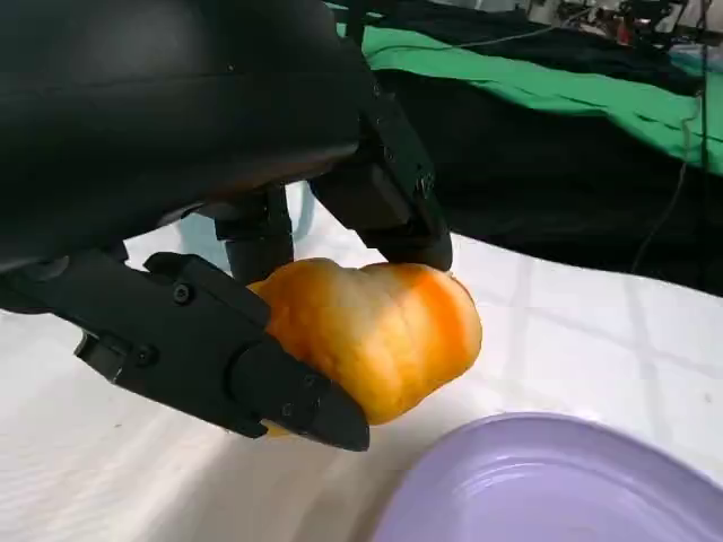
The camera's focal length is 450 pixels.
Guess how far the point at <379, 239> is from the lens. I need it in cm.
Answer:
Maybe 14.2 cm.
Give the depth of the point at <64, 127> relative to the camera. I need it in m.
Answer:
Roughly 0.053 m.
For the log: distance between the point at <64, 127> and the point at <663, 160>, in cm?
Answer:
Straight line: 63.5 cm.
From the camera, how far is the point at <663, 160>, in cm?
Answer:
53.5 cm from the camera.
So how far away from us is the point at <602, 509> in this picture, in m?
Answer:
Somewhere near 0.208 m.
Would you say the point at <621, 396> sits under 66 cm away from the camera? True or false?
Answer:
true
